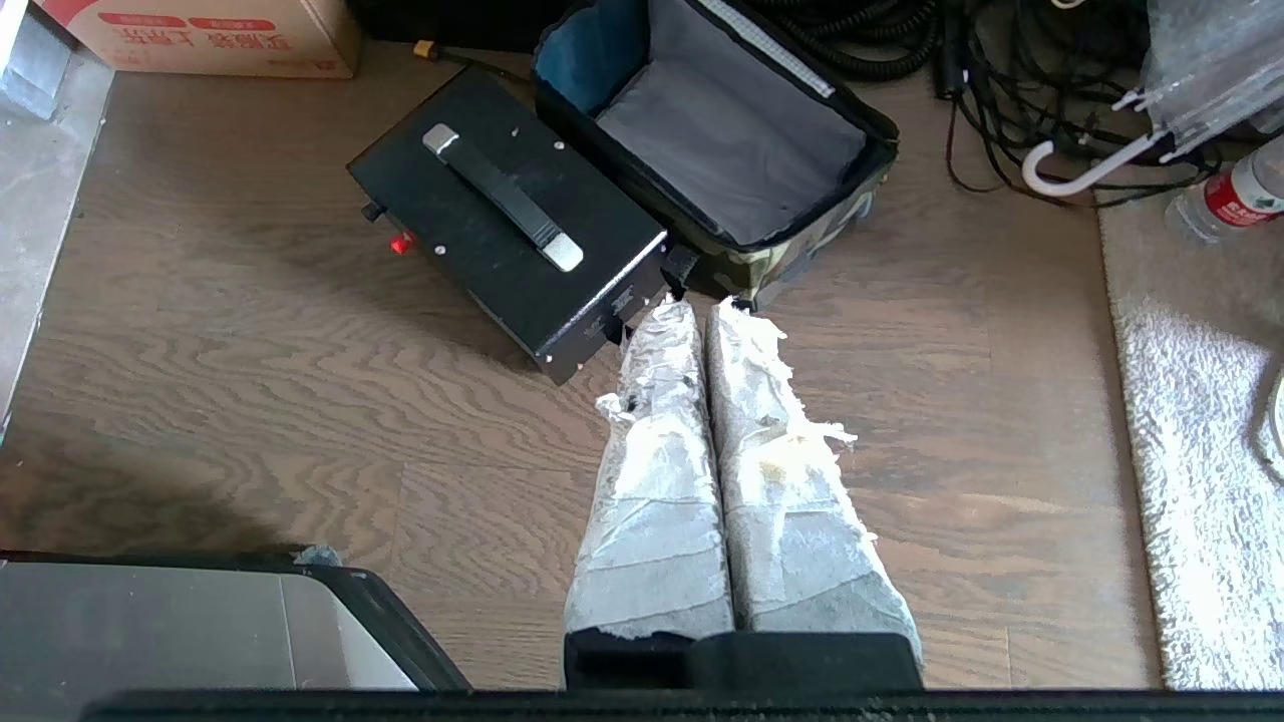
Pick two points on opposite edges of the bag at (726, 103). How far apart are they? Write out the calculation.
Real size ~ 22.2 cm
Edge pixels: (628, 192), (793, 44)
Size in the image = sqrt((793 - 628)**2 + (192 - 44)**2) = 222 px
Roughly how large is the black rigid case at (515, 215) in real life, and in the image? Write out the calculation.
Real size ~ 28.6 cm
Edge pixels: (409, 115), (625, 320)
Size in the image = sqrt((625 - 409)**2 + (320 - 115)**2) = 298 px
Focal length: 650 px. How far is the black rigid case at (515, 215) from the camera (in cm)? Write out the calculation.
Distance = focal length * real size / size in the image = 650 * 28.6 / 298 = 62.4 cm
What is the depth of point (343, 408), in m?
0.701
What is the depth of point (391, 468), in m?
0.685
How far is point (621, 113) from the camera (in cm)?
78.2
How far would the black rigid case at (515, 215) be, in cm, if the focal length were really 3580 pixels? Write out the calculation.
Distance = focal length * real size / size in the image = 3580 * 28.6 / 298 = 343.6 cm
